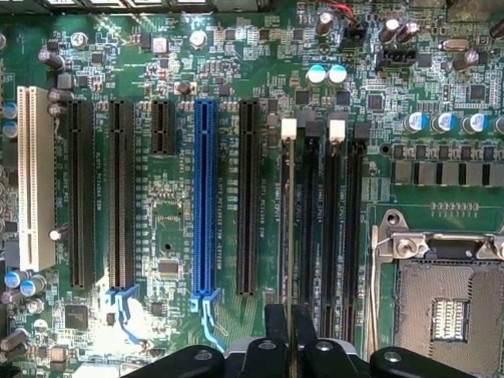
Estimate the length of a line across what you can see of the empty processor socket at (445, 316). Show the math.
Real span ≈ 4.9 cm
Edges: (397, 314), (503, 320)
Span in pixels = √((503 - 397)² + (320 - 314)²) = 106 px
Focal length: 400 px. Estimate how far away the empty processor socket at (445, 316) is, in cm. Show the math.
Distance from the camera = focal length × real span / span in pixels = 400 × 4.9 / 106 = 18.5 cm
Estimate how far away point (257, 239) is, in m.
0.19
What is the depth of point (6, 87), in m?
0.19
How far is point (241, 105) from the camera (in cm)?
17.8
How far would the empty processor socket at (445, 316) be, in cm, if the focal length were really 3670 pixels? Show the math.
Distance from the camera = focal length × real span / span in pixels = 3670 × 4.9 / 106 = 169.7 cm
